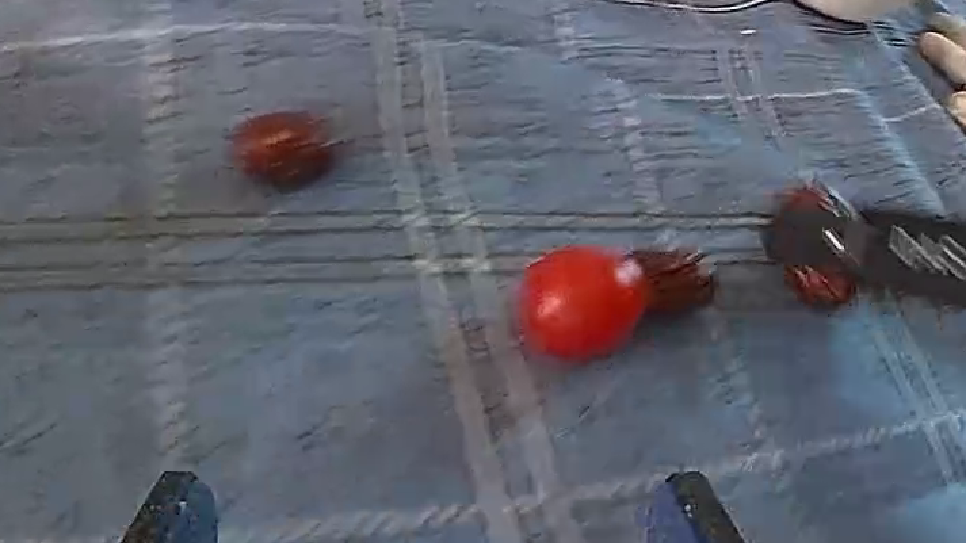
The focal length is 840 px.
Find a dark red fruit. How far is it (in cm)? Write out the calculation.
Pixel: (275, 146)
Opposite edges: (233, 150), (333, 150)
Size in the image = 333 - 233 = 100 px
True size ≈ 2.8 cm
Distance from the camera = focal length · true size / size in the image = 840 · 2.8 / 100 = 23.5 cm
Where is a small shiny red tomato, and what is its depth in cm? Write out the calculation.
Pixel: (584, 299)
Opposite edges: (519, 291), (640, 315)
Size in the image = √((640 - 519)² + (315 - 291)²) = 123 px
True size ≈ 3.2 cm
Distance from the camera = focal length · true size / size in the image = 840 · 3.2 / 123 = 21.9 cm
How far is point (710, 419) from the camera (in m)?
0.216
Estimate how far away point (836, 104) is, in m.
0.328
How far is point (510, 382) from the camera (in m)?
0.208
